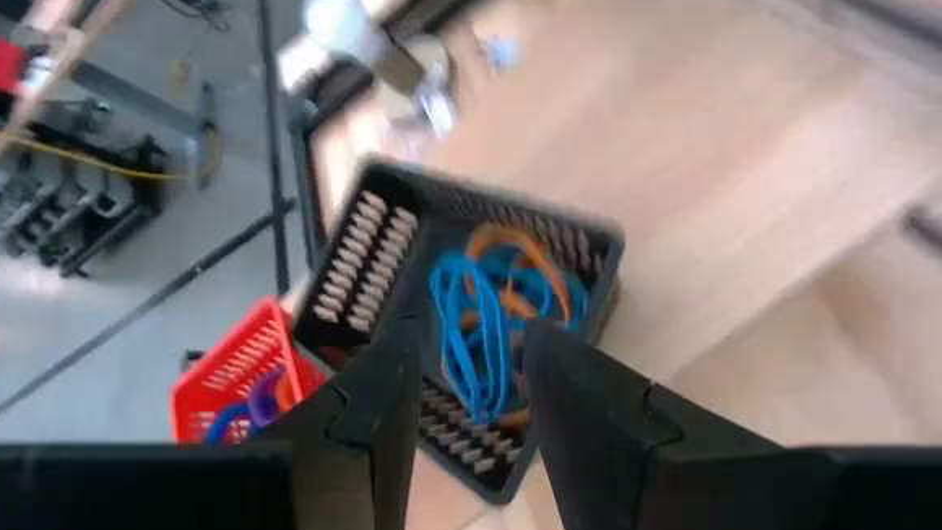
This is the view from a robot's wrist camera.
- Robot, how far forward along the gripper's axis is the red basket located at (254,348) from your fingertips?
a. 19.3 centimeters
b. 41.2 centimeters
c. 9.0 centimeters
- a
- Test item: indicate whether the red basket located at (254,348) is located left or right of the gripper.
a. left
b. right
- a
